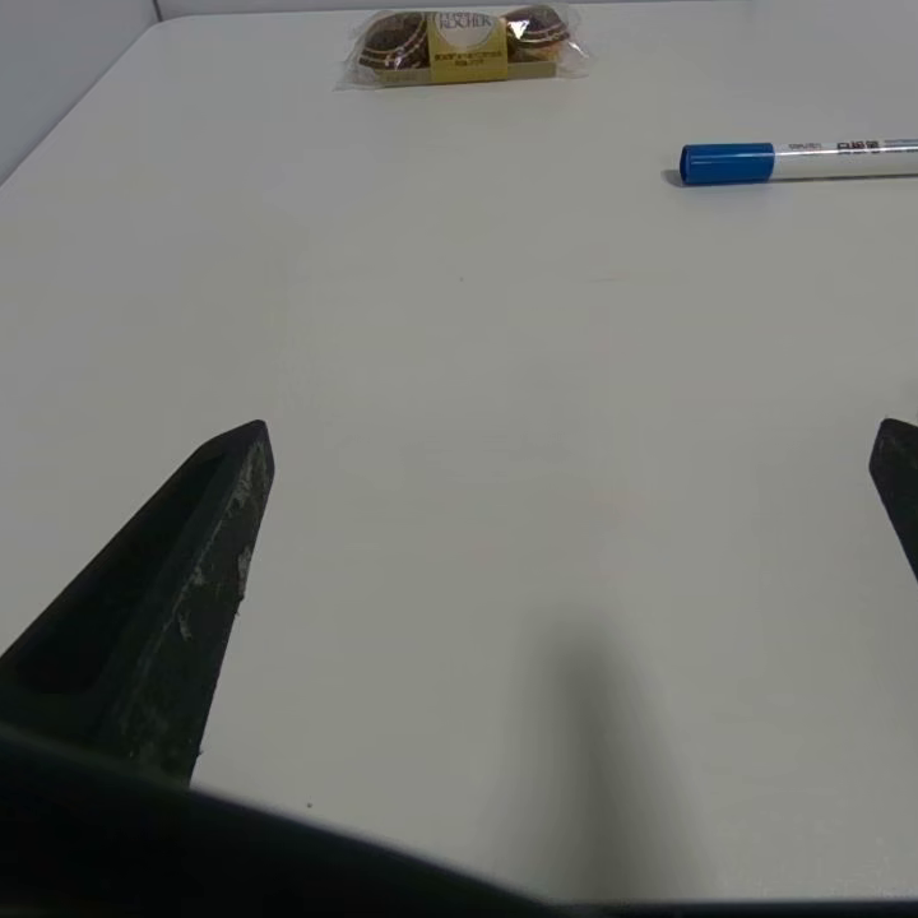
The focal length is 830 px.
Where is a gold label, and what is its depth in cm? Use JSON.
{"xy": [459, 46], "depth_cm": 44.1}
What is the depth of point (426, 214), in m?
0.35
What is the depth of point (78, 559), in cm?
22.7
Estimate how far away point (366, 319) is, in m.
0.30
